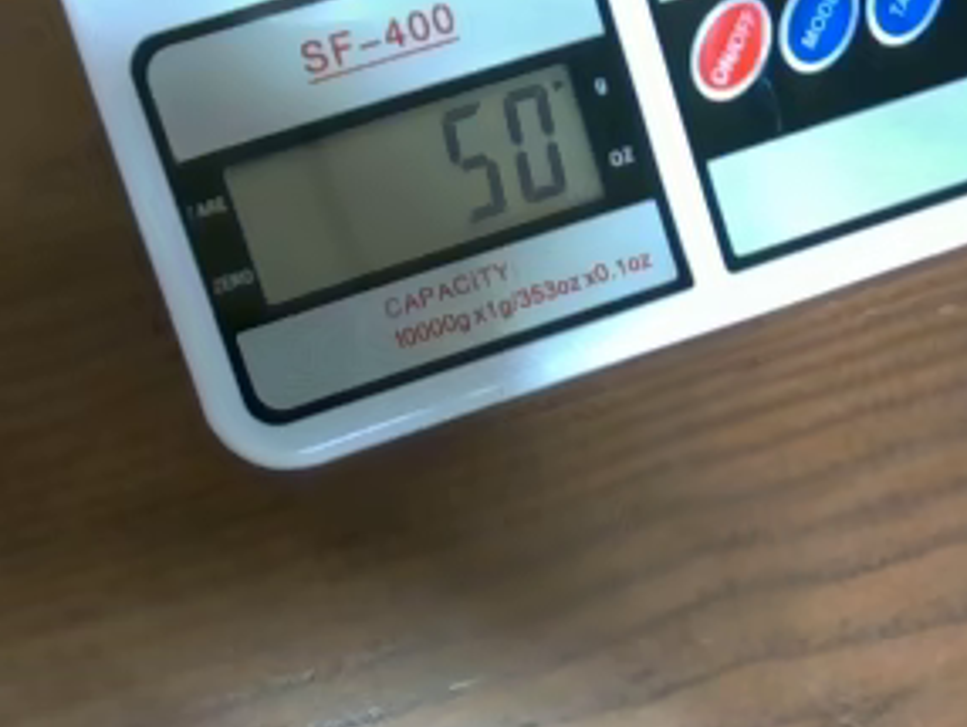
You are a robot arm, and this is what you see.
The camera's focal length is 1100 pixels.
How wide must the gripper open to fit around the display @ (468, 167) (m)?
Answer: 0.019
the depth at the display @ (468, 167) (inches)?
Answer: 6.1
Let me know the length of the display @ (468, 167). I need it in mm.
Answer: 50
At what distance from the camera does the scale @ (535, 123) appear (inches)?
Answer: 6.1
